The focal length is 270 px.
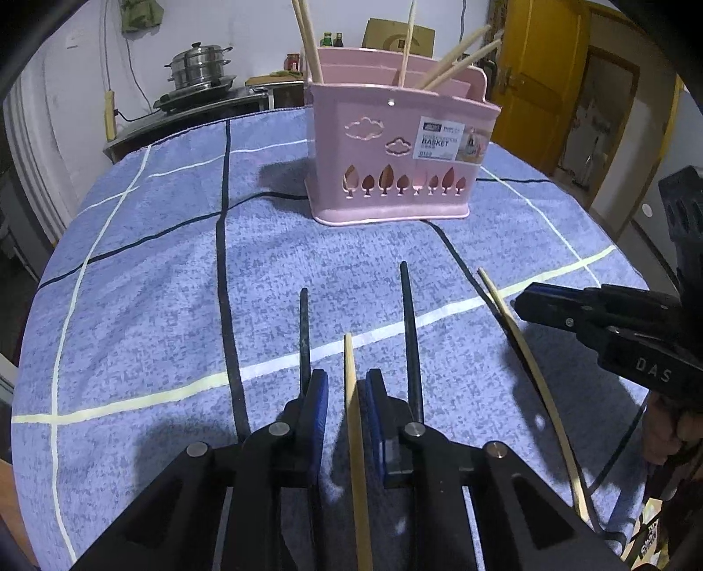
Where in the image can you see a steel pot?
(199, 70)

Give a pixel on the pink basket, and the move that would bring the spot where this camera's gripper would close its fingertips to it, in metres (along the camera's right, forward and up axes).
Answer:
(396,154), offset (0.034, 0.038, 0.144)

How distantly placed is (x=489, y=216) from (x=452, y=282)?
112 mm

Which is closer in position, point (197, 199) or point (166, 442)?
point (166, 442)

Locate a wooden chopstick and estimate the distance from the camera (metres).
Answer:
[354,422], 0.120 metres

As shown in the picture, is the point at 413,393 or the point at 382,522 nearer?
the point at 382,522

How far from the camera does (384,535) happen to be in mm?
87

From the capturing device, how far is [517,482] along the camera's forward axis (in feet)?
0.165

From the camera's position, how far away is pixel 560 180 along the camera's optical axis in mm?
2334

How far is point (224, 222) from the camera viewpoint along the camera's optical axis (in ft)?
0.640

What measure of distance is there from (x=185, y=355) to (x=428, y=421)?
0.135m

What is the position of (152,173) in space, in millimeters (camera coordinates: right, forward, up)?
(-280, 274, 191)

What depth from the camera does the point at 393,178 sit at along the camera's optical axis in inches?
7.33

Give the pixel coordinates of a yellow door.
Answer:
[534, 66]

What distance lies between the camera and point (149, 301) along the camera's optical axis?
14.8 cm

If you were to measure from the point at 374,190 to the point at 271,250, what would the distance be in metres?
0.089

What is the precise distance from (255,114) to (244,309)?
0.443 m

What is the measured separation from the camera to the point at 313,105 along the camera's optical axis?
13.6 cm

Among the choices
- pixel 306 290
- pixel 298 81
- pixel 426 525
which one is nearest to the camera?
pixel 426 525

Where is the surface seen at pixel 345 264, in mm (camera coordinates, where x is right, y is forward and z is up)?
(-2, 177, 28)

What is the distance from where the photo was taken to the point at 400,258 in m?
0.184
